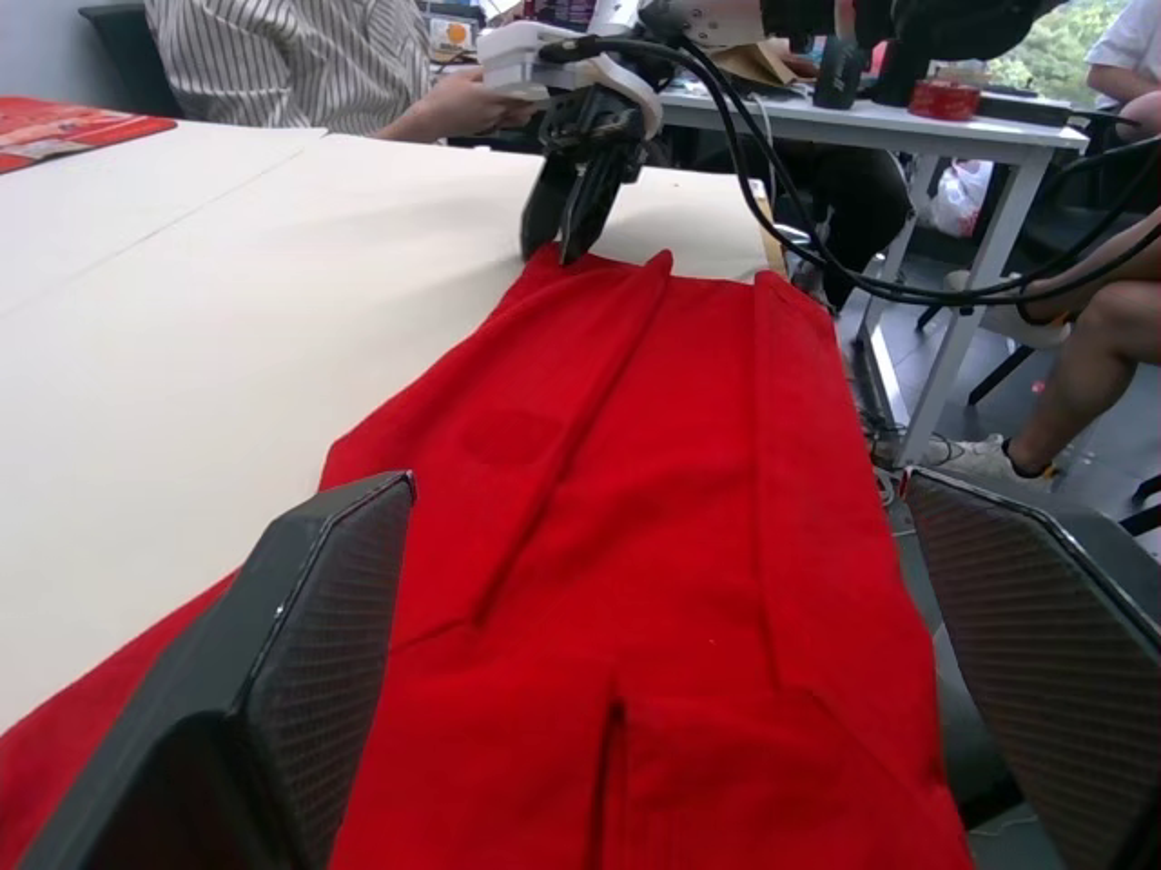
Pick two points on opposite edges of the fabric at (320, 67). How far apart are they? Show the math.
Physical size ~ 32.9 cm
Edge pixels: (165, 67), (427, 67)
Size in the image = 427 - 165 = 262 px
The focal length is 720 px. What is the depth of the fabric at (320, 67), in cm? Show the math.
Distance = focal length * physical size / size in the image = 720 * 32.9 / 262 = 90.4 cm
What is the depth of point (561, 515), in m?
0.241
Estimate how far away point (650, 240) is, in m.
0.488
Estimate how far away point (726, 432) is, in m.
0.286
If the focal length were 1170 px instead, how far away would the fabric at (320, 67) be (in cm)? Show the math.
Distance = focal length * physical size / size in the image = 1170 * 32.9 / 262 = 146.9 cm
